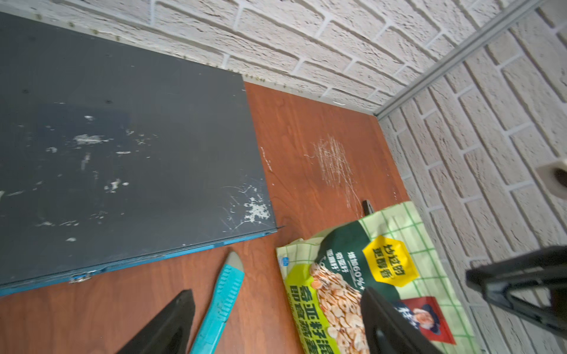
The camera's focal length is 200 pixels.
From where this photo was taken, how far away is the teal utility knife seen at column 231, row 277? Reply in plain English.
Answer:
I'd say 27.5 centimetres.
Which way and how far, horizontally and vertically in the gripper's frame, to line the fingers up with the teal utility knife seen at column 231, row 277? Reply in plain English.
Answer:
Move the gripper 6.6 centimetres to the left and 14.5 centimetres down.
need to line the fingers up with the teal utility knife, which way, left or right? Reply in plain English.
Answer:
For the teal utility knife, it's left.
